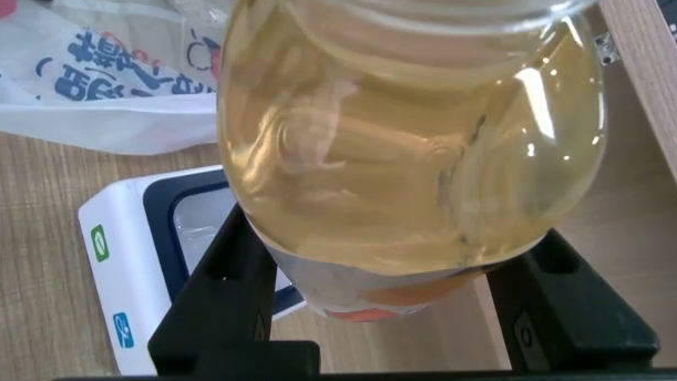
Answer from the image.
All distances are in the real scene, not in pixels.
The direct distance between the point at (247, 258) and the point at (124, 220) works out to 12.5 cm.
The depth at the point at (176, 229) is 18.8 cm.
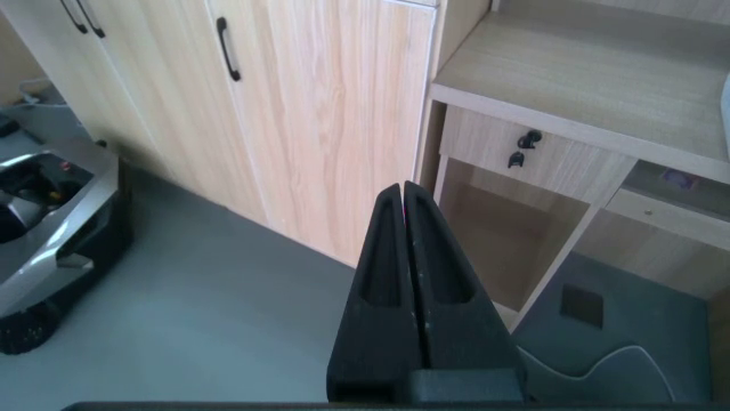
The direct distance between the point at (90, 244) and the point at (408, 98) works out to 93.9 cm.
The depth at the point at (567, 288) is 111.8 cm.
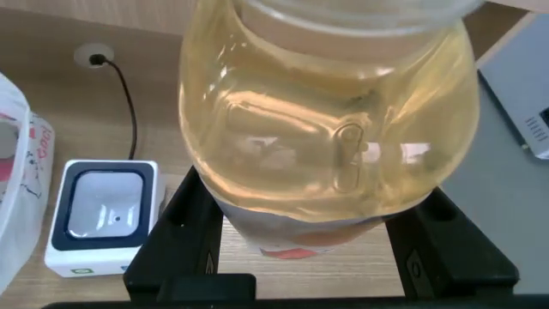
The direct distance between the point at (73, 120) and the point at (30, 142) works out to 12.7 cm.
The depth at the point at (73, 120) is 38.8 cm.
